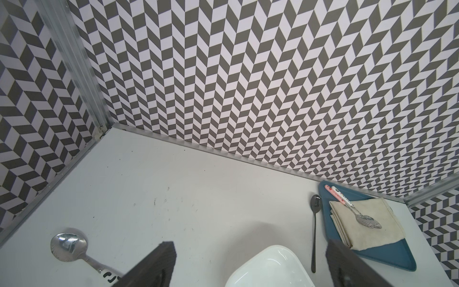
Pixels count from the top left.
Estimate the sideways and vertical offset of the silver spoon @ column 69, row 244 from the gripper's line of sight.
31.8 cm left; 18.8 cm down
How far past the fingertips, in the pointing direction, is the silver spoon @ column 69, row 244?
12.9 cm
